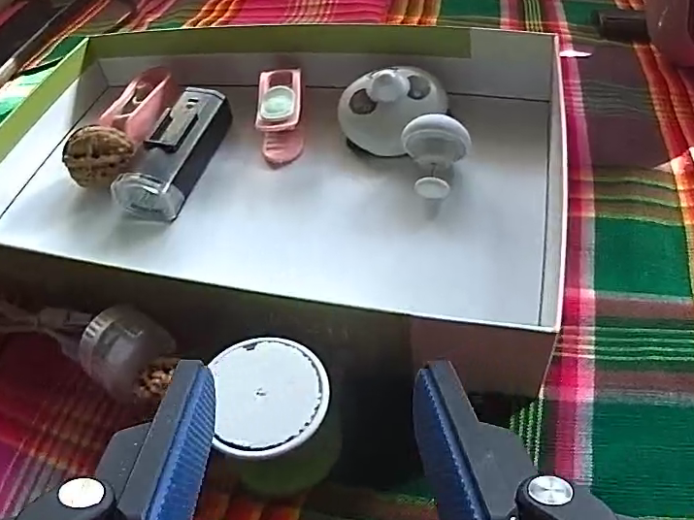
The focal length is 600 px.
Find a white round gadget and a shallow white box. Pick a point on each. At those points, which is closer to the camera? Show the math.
White round gadget: pixel (380, 100), depth ≈ 23.5 cm
Shallow white box: pixel (325, 248), depth ≈ 21.2 cm
Compare the depths: 21.2 < 23.5
Answer: shallow white box
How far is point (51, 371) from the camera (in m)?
0.19
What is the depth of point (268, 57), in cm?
27.7
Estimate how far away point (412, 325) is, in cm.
14.7
